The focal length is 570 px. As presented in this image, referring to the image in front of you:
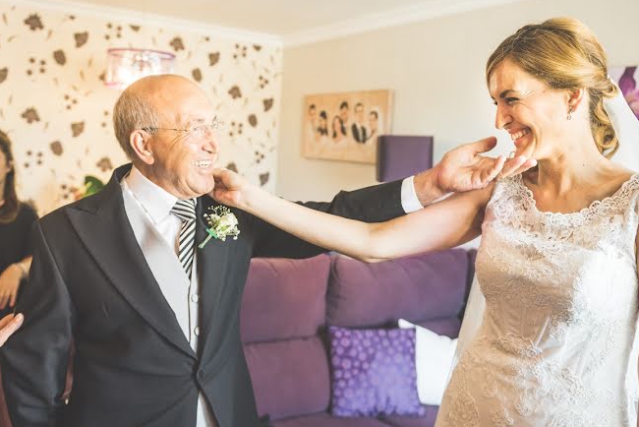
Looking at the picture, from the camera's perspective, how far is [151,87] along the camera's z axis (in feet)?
4.83

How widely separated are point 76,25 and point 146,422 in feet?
13.3

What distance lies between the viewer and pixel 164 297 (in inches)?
55.2

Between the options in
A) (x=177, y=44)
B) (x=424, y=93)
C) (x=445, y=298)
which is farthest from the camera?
(x=177, y=44)

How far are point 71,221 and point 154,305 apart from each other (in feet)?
0.99

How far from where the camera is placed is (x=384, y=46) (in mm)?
4566

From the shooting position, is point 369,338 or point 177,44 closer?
point 369,338

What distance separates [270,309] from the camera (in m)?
2.80

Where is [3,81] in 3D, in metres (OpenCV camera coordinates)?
(-2.44, -1.02, 4.23)

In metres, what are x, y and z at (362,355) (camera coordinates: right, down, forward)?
(0.20, 0.69, 2.81)

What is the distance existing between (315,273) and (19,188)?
2836 mm

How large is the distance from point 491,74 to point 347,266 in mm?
1649

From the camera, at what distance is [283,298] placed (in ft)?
9.31

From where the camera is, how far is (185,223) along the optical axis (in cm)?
151

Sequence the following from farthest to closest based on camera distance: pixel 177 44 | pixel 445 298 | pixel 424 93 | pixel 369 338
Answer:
1. pixel 177 44
2. pixel 424 93
3. pixel 445 298
4. pixel 369 338

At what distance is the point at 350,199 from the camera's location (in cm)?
172

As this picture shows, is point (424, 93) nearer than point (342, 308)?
No

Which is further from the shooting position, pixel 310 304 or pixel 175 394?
pixel 310 304

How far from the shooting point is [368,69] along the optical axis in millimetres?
4728

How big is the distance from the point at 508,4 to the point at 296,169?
2.55m

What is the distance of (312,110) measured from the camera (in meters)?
5.31

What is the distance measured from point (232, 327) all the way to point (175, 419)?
280 mm

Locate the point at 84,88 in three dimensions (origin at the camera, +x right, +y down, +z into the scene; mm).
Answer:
(-1971, -1049, 4625)
